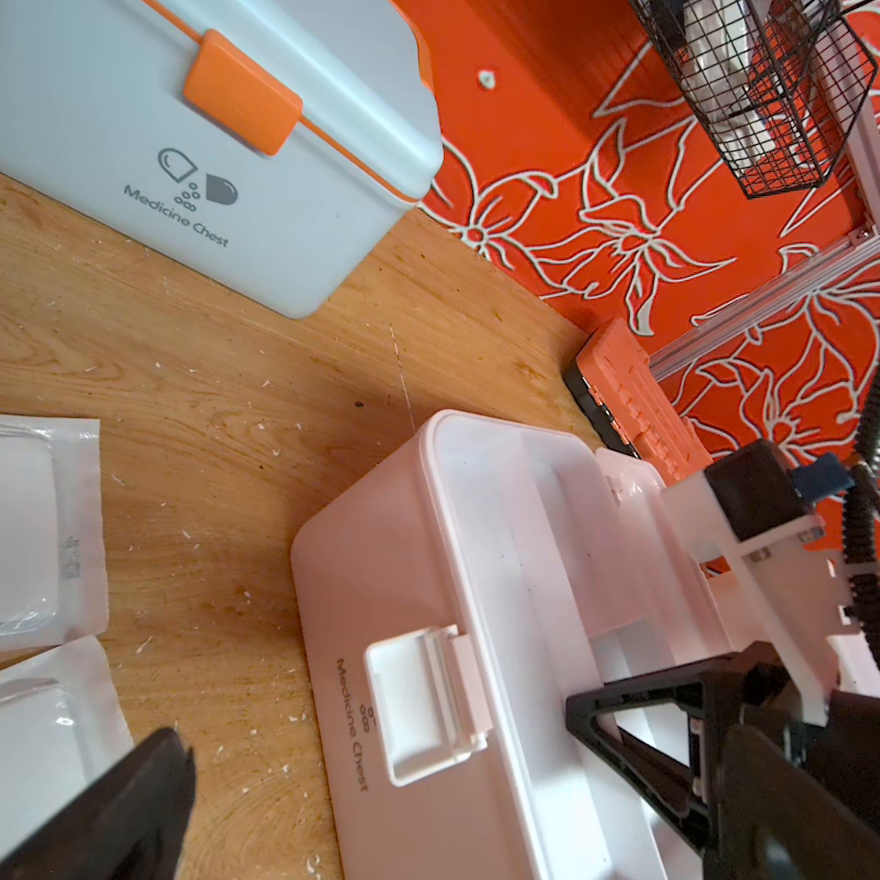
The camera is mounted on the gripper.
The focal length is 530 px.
side shift to align with the pale pink kit seen at (405, 856): 0.02 m to the left
forward gap from the jaw tips along the gripper's pointing direction to the pale pink kit seen at (405, 856): 0.07 m
the pale pink kit seen at (405, 856) up/down offset (gripper frame): 0.16 m down
